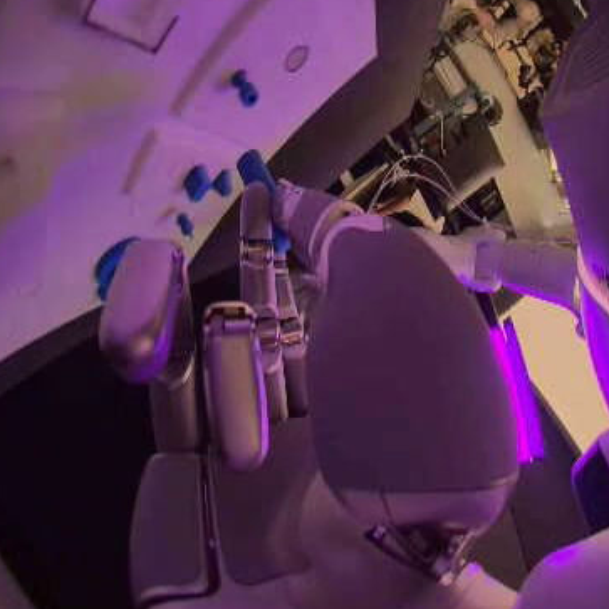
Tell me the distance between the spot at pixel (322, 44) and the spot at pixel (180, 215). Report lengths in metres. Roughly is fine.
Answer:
0.19 metres.
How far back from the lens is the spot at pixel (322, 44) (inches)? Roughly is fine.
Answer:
5 inches.
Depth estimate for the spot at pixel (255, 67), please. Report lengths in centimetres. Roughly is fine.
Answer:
12 centimetres.
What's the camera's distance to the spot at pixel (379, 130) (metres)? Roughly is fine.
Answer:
0.46 metres.
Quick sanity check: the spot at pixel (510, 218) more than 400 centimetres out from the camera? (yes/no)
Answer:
No.
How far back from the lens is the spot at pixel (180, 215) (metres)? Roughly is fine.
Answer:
0.21 metres.
